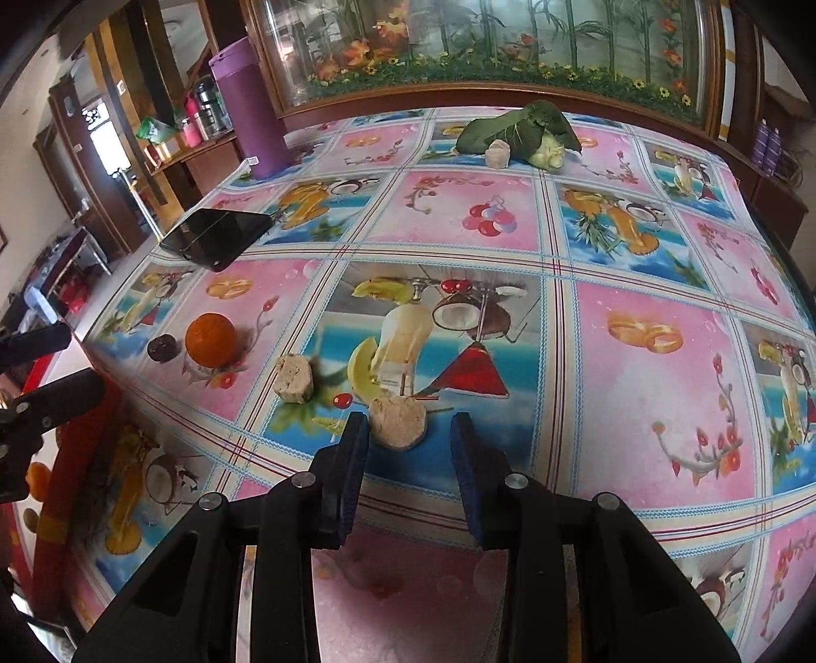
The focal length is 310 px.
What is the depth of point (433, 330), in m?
0.163
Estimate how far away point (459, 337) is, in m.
0.158
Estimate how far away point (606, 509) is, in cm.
6.0
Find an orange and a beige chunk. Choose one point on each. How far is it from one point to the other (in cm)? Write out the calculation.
Orange: pixel (210, 339), depth ≈ 15.4 cm
Beige chunk: pixel (398, 419), depth ≈ 12.5 cm
Gap in the image plane ≈ 11.3 cm
Depth gap = 15.4 - 12.5 = 2.9 cm
Straight-line distance = √(gap in the image plane² + depth gap²) = √(11.3² + 2.9²) = 11.7 cm
